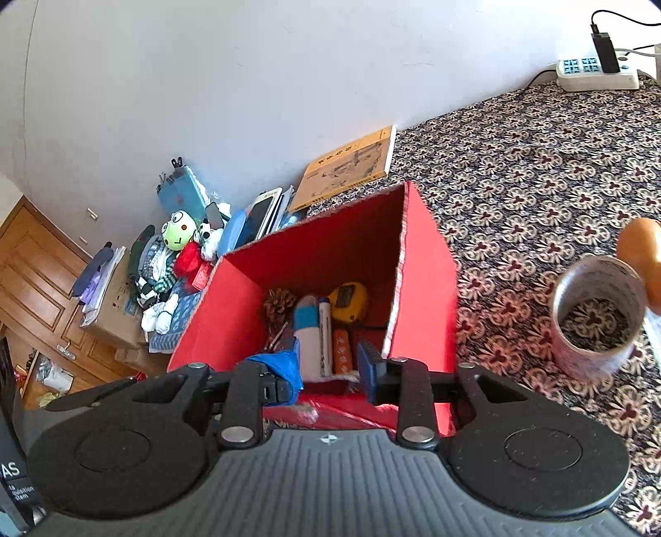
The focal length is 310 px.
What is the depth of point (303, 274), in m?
0.409
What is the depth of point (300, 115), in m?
0.663
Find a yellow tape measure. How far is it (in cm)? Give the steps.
Pixel: (349, 301)
Edges: (330, 306), (368, 301)
Span in pixels = sqrt((368 - 330)**2 + (306 - 301)**2) = 38 px
Real span ~ 4.8 cm
Distance = focal length * real span / span in pixels = 310 * 4.8 / 38 = 39.2 cm
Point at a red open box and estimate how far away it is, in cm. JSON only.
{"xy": [425, 289], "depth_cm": 22.9}
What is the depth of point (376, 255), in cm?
34.2
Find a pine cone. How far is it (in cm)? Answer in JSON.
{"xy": [278, 303], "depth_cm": 42.7}
